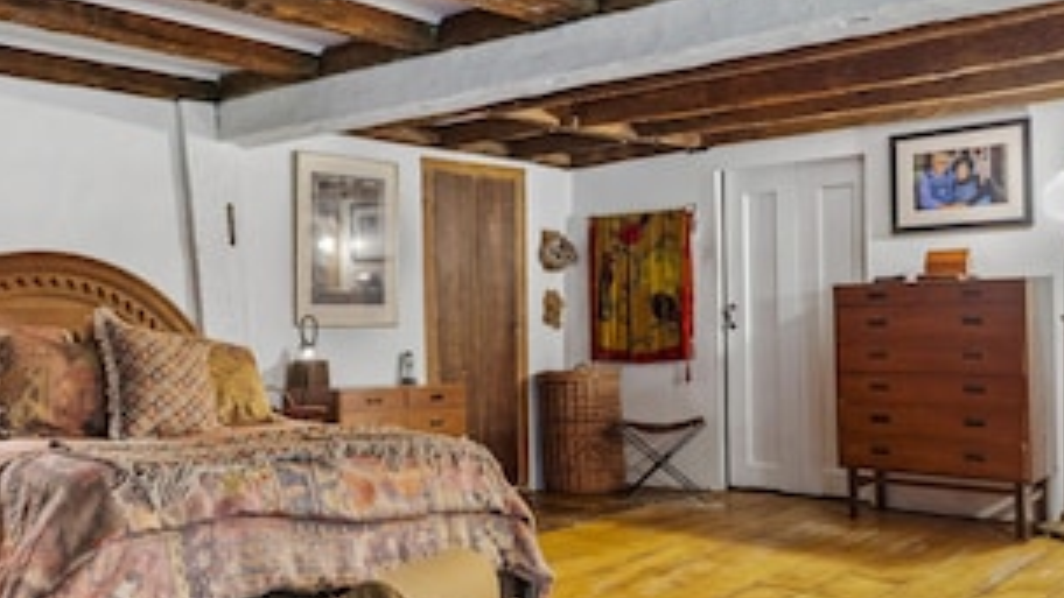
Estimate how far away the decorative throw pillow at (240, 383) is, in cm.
442.0
